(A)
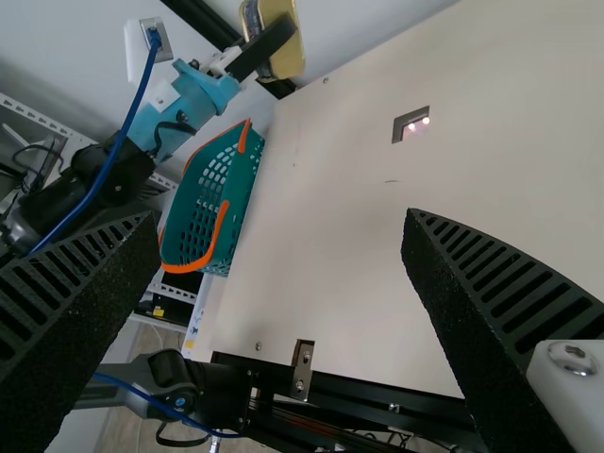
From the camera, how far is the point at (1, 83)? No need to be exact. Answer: around 1153 mm
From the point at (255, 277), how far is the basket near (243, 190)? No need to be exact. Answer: around 219 mm
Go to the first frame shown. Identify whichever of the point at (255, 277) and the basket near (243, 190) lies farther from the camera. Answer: the basket near (243, 190)
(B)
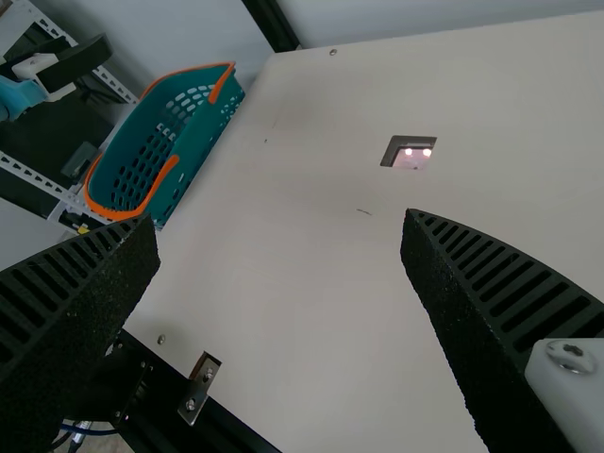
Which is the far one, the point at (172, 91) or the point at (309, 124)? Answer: the point at (172, 91)
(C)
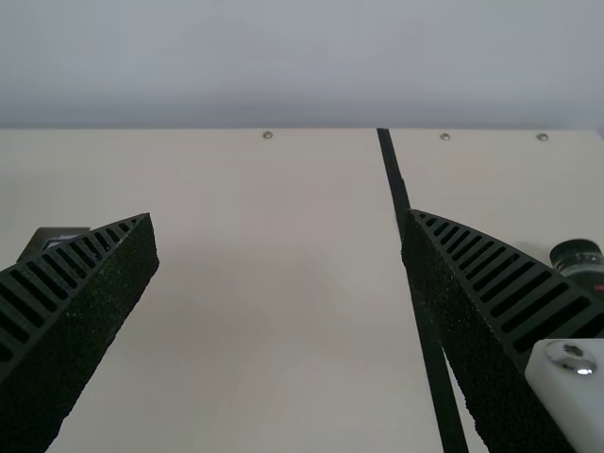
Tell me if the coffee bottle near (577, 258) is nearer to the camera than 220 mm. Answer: no
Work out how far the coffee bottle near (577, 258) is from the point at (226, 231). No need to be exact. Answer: around 354 mm
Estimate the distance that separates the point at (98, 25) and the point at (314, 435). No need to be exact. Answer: around 554 mm
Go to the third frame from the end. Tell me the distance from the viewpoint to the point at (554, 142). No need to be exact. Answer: around 411 mm
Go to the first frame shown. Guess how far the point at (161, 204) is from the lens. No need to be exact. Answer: around 1461 mm
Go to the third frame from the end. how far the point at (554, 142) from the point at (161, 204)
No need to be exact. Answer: around 1345 mm
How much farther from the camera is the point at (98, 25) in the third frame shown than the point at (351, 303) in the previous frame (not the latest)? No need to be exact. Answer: 70 mm
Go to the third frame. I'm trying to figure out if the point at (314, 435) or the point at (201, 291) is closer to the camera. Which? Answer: the point at (314, 435)
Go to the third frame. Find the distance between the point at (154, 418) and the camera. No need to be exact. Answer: around 290 mm
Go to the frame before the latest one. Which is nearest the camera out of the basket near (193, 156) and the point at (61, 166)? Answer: the basket near (193, 156)
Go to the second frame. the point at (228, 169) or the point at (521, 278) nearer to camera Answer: the point at (521, 278)
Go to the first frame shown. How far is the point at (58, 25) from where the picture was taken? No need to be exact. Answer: around 880 mm
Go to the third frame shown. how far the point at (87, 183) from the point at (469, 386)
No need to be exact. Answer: around 509 mm
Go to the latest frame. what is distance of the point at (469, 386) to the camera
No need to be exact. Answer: around 80 mm
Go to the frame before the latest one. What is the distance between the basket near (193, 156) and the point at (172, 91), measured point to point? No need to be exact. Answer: around 296 mm
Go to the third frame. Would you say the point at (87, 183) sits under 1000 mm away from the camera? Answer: yes
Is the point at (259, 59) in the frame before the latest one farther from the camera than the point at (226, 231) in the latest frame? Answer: yes
